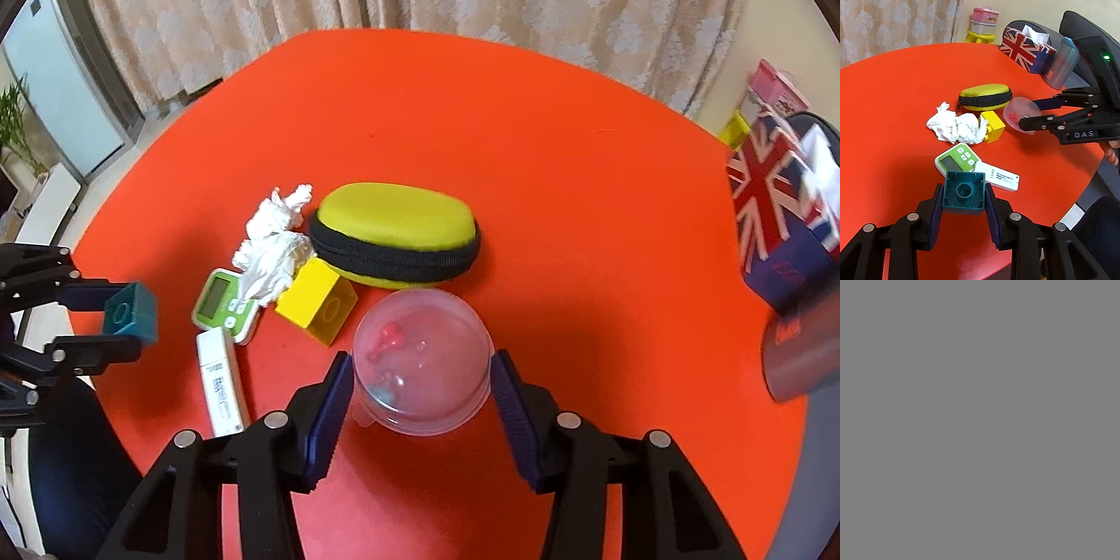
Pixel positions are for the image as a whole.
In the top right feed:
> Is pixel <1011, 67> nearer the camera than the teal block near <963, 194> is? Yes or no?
no
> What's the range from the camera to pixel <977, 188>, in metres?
0.117 metres
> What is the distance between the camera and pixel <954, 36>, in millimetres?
1109 millimetres
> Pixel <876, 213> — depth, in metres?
0.117 metres
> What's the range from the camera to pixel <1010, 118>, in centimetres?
21.5 centimetres
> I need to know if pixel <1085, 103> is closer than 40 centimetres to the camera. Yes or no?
yes
